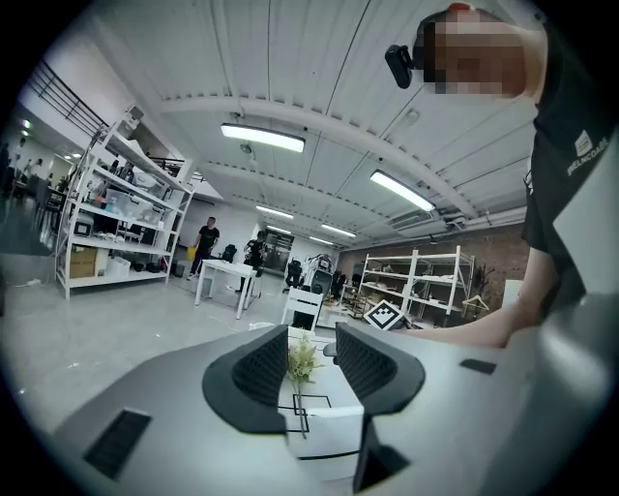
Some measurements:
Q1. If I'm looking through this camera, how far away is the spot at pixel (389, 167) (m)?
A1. Around 1.94 m.

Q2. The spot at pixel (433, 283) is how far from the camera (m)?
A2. Estimated at 2.46 m.

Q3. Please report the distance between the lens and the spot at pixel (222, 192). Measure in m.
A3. It's 4.18 m away.

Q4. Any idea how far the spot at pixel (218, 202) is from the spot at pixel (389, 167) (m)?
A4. It comes to 5.39 m.

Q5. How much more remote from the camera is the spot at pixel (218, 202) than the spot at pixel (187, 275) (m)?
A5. 1.66 m, approximately.

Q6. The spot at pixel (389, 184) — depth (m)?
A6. Looks like 1.80 m.

